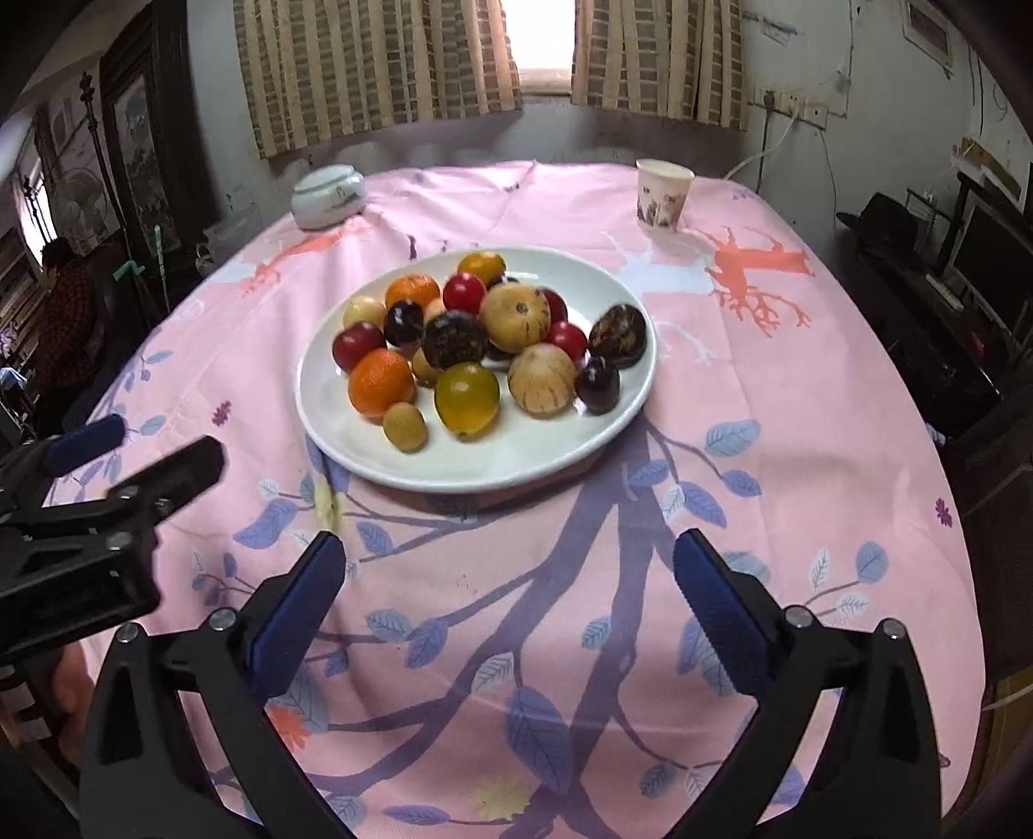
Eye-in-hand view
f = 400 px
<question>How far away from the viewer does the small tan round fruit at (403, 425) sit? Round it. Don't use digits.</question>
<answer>Twenty-three centimetres</answer>
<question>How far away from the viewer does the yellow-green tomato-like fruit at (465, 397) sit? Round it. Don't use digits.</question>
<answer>Twenty-three centimetres</answer>
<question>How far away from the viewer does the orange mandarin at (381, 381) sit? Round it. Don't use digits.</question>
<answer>Twenty-four centimetres</answer>
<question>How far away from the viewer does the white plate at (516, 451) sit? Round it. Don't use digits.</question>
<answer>Twenty-three centimetres</answer>
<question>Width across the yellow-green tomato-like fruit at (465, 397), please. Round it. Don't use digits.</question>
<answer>Four centimetres</answer>
